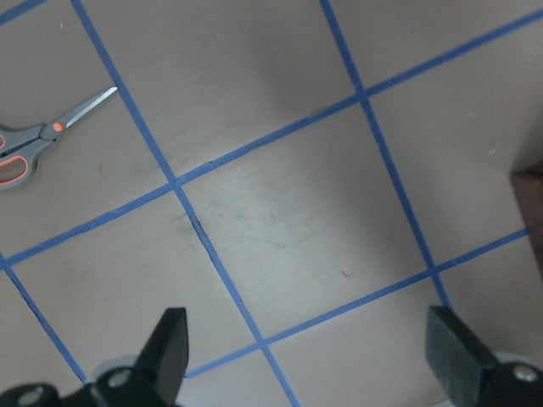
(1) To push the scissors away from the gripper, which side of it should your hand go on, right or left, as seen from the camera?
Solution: right
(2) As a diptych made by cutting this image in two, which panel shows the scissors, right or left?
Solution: left
